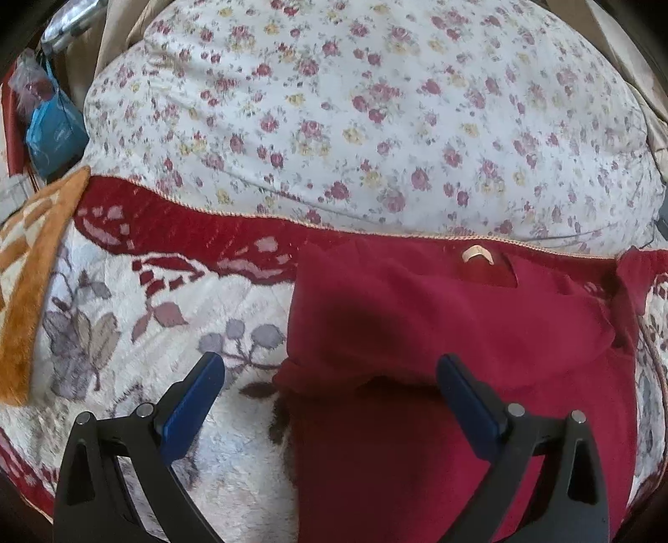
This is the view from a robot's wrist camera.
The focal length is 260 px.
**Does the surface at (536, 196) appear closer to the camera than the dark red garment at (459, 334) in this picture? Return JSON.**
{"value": false}

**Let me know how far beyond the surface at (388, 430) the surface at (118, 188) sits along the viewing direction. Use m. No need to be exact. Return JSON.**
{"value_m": 0.14}

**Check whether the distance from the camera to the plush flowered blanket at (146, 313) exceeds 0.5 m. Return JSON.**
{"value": false}

